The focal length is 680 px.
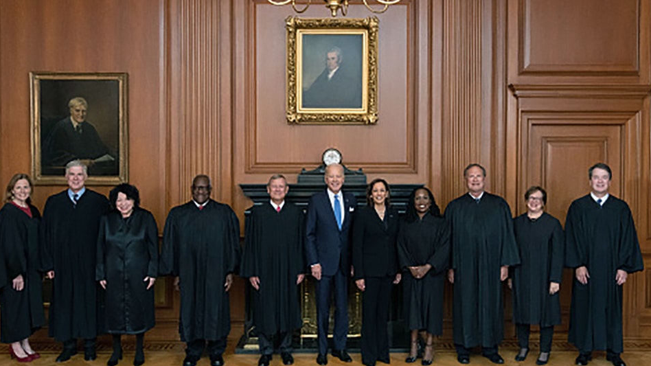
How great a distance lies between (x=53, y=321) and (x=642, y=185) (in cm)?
638

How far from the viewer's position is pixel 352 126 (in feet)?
24.8

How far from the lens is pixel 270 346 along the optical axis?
6.53 m

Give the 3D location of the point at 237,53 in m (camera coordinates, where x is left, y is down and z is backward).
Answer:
(0.97, -1.43, -7.51)

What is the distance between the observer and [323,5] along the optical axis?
24.7 ft

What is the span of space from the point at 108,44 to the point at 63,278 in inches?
102

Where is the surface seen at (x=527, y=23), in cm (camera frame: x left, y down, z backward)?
(-223, -177, -751)

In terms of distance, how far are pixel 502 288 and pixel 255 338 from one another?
2612 millimetres

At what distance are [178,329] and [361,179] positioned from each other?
8.16 ft

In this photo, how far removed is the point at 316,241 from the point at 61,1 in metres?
3.90

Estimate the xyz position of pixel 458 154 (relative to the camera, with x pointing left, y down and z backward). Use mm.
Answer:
(-1468, -318, -7494)

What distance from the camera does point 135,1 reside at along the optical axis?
7516 millimetres

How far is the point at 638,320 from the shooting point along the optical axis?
7.50 meters

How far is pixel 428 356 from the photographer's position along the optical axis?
21.2 feet

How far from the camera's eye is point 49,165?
751 centimetres

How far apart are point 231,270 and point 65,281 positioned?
1636mm

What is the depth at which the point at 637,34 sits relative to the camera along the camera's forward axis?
7527mm

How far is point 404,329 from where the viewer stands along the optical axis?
7210mm
